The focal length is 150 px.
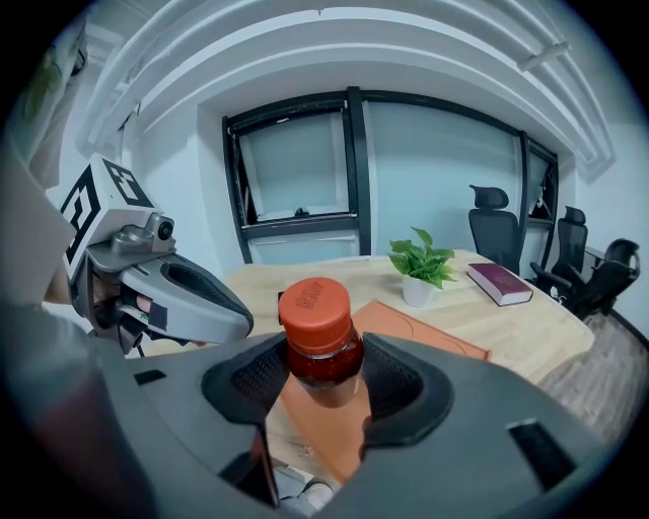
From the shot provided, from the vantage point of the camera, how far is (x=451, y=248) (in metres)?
1.070

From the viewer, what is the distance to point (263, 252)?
1204 millimetres

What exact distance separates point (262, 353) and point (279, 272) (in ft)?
2.221

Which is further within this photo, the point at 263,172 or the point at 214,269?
the point at 263,172

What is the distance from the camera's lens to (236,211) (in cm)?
101.4

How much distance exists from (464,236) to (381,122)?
1101 millimetres

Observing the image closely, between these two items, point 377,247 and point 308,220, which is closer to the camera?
point 308,220

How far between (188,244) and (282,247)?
655mm

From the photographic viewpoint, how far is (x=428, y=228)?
3.426 feet

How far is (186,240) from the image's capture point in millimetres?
721

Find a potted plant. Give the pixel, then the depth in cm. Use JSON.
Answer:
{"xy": [420, 267], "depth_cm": 36.2}

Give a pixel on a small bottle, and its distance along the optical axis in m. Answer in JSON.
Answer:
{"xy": [318, 334], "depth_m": 0.064}

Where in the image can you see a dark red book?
(498, 284)

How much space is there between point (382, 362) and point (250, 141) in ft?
4.804

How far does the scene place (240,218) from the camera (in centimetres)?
105.1

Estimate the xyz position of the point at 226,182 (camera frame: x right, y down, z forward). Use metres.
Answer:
(-0.721, -0.547, 0.919)

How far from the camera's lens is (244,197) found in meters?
1.060

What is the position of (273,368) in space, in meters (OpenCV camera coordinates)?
(-0.034, 0.069, 0.081)

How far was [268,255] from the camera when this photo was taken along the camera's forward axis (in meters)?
1.213

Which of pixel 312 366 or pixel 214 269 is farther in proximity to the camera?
pixel 214 269
